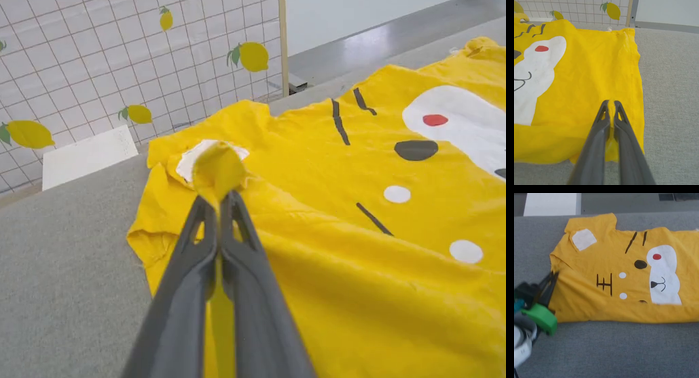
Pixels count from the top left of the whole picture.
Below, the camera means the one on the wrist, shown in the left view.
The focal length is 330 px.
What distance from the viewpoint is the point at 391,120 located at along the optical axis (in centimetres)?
33.4

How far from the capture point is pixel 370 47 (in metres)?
1.265

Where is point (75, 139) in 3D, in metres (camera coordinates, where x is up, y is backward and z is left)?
(0.124, -0.783, 0.447)

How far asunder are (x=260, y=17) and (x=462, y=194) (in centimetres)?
72.8

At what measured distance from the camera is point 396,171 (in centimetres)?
28.3

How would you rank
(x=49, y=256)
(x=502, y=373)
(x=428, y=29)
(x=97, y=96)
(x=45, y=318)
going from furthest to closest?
(x=428, y=29) > (x=97, y=96) > (x=49, y=256) > (x=45, y=318) > (x=502, y=373)

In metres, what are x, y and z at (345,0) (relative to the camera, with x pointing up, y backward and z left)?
(0.626, -1.119, -0.304)

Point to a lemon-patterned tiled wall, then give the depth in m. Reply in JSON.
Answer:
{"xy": [10, 47], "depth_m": 0.599}

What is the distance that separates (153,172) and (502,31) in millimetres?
510

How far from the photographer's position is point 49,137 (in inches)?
29.43

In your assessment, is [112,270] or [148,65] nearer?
[112,270]

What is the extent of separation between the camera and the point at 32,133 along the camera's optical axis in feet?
2.371

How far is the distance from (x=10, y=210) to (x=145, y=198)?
17.7 cm

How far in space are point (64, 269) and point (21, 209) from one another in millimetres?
126

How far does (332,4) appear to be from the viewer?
1105 millimetres

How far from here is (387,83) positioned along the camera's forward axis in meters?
0.368

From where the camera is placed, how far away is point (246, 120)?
1.174 feet

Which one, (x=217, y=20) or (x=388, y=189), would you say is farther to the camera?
(x=217, y=20)
